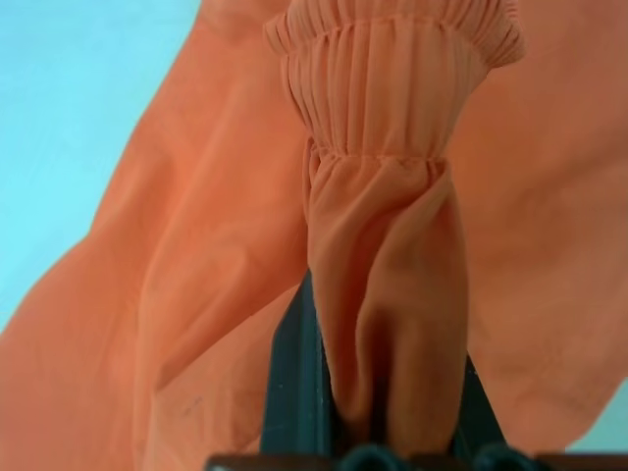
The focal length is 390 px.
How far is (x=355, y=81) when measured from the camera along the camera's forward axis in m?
0.066

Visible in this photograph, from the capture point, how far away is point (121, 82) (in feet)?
0.699

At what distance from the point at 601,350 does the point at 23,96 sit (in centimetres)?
30.6

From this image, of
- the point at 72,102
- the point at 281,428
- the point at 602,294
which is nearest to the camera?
the point at 281,428

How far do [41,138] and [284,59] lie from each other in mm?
202

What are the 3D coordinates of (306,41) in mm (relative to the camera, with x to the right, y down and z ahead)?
(-1, -36, 72)

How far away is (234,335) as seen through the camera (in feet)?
0.288

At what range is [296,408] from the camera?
0.186ft

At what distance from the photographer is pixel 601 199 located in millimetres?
145

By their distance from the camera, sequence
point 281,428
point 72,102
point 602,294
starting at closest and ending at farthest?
point 281,428
point 602,294
point 72,102

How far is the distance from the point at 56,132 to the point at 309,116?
20.3cm

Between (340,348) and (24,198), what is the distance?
0.225 metres

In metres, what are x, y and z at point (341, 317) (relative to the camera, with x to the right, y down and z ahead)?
(0.005, 0.013, 0.061)

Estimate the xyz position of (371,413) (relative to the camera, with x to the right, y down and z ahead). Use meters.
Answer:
(0.009, 0.028, 0.061)

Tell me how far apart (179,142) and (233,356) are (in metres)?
0.101

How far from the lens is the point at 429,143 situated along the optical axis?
67mm

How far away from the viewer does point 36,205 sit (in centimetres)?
21.0

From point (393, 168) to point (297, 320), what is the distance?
31 millimetres

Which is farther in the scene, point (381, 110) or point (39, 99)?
point (39, 99)

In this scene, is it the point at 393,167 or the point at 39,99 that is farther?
the point at 39,99

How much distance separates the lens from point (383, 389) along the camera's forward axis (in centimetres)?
6.1

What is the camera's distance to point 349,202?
6.5 centimetres

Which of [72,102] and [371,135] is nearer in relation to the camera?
[371,135]
